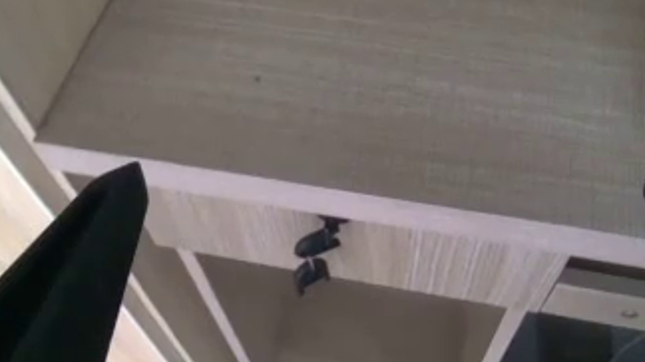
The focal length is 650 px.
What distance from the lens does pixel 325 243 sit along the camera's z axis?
1.305 ft

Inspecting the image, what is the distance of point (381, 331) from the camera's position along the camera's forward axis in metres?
0.917

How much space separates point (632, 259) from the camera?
342 millimetres

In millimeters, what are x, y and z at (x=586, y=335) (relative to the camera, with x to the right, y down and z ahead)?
(420, 246, 1017)

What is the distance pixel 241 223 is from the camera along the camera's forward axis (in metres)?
0.436

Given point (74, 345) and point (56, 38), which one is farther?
point (56, 38)

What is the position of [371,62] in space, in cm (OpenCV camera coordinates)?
(3.1, -7.2, 40.2)

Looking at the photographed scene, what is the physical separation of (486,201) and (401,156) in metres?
0.053

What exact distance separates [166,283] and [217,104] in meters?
0.277

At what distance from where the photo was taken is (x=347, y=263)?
44.8 cm

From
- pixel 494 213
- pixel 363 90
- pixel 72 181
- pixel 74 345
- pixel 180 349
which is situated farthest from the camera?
pixel 180 349

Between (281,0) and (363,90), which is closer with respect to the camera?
(363,90)

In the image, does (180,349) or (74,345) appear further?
(180,349)

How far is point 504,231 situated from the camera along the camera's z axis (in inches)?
13.67

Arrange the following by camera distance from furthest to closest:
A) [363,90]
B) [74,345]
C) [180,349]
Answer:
[180,349] > [363,90] > [74,345]

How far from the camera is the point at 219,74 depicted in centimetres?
40.2

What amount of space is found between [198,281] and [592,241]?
37.4 centimetres

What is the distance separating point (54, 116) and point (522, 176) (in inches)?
10.73

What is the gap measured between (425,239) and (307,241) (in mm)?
73

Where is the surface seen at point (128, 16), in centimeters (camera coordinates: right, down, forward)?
(-12.7, -10.7, 43.4)

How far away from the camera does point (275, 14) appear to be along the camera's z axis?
429 mm

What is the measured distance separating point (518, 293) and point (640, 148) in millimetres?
136

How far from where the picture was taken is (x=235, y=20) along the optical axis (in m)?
0.428
